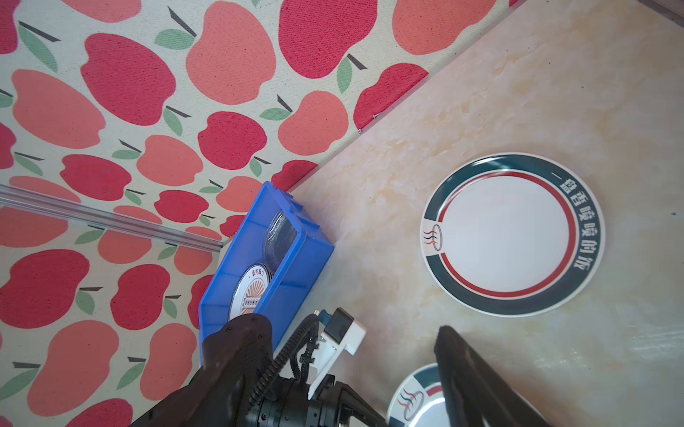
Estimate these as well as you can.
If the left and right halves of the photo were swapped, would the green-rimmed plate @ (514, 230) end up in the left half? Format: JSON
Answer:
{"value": "yes"}
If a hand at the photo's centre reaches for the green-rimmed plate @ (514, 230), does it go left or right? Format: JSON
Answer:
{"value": "right"}
